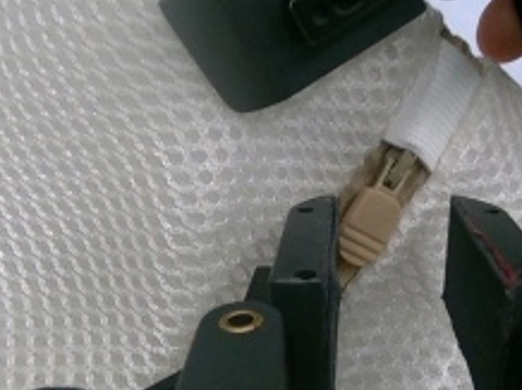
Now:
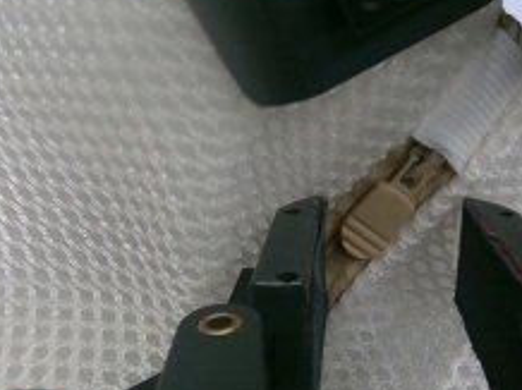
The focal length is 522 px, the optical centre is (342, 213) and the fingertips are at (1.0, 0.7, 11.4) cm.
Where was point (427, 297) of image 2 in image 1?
[415, 300]
